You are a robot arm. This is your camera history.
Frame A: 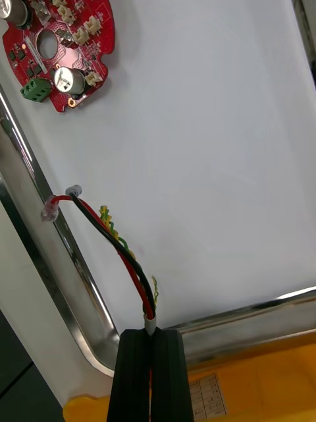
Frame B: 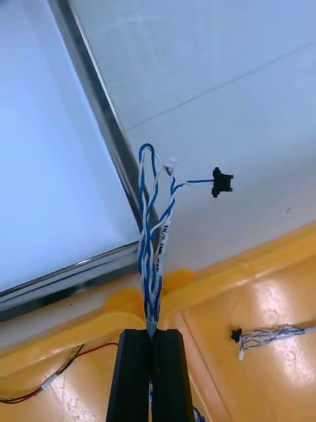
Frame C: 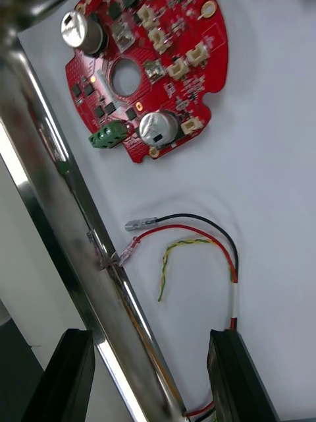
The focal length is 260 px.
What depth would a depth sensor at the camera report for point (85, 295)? 6.1 inches
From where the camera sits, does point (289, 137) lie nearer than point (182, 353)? yep
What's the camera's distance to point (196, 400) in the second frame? 11.5 inches
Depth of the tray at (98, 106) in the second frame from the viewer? 9.2 inches
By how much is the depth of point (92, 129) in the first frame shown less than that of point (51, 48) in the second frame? 1.9 inches
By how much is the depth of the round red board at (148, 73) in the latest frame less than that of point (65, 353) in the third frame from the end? 5.3 inches
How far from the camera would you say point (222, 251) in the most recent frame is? 6.2 inches
